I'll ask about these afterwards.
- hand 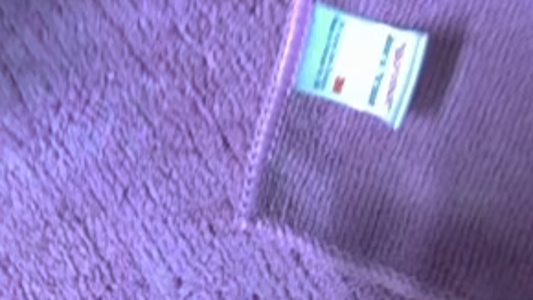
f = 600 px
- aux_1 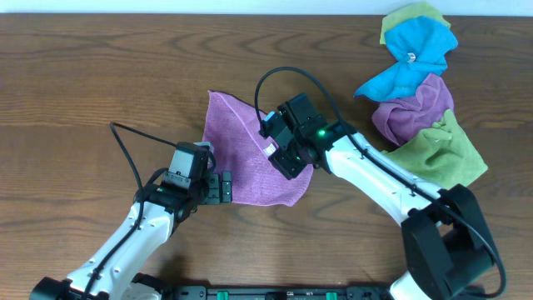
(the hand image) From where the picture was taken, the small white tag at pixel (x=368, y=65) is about 5.9 in away.
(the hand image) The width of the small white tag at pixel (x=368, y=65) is 1.1 in.
